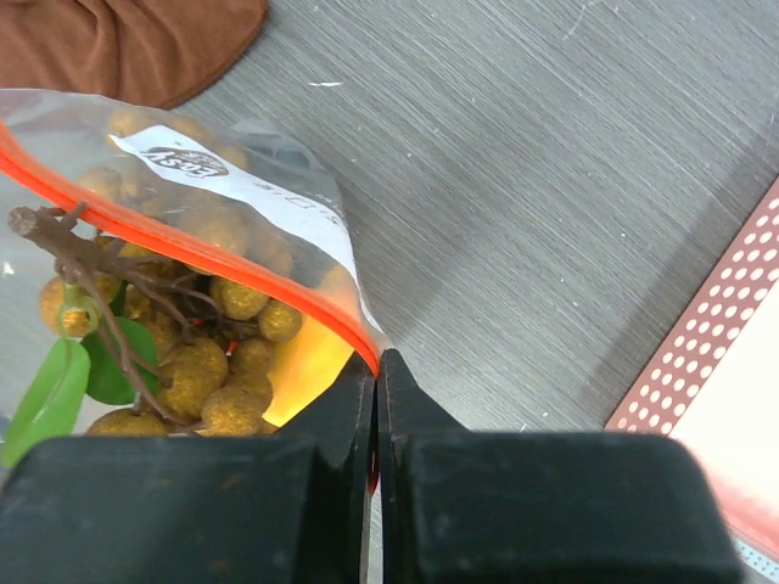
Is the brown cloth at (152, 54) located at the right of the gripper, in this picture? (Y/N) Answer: N
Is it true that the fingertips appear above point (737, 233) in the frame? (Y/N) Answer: N
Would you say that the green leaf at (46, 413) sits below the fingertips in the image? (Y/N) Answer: Y
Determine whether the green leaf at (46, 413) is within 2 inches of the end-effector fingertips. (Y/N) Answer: N
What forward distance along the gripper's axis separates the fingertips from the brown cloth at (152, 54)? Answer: Roughly 0.286 metres
